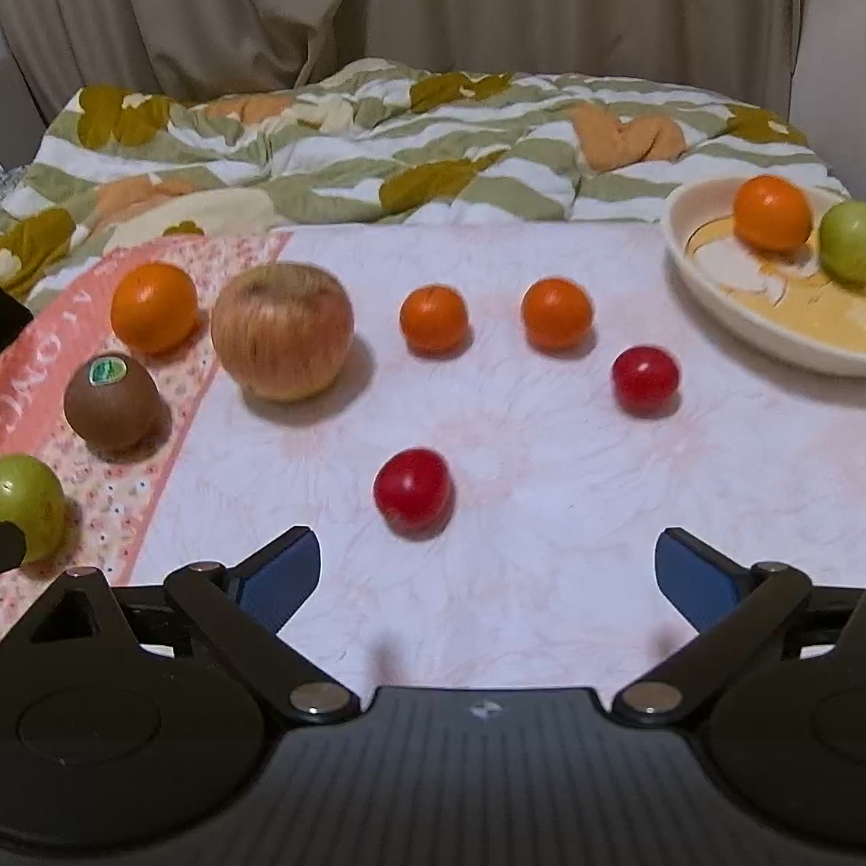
### Looking at the picture, what's the actual width of the red tomato at x=647, y=376? Use a full sentence.
From the image, the width of the red tomato at x=647, y=376 is estimated at 31 mm.

### Which lies at a shorter distance from the camera: the green fruit at x=853, y=235 or the large brownish fruit at x=279, y=321? Use a full sentence.
Of the two, the green fruit at x=853, y=235 and the large brownish fruit at x=279, y=321, the one nearest the camera is the large brownish fruit.

### Between the red tomato at x=647, y=376 and the green fruit at x=853, y=235, what's the distance? Use a full sentence.
The straight-line distance between the red tomato at x=647, y=376 and the green fruit at x=853, y=235 is 191 mm.

### how far is the kiwi at x=111, y=400 from the large brownish fruit at x=279, y=321 in real life
Use a full sentence.
The estimated distance from the kiwi at x=111, y=400 to the large brownish fruit at x=279, y=321 is 103 mm.

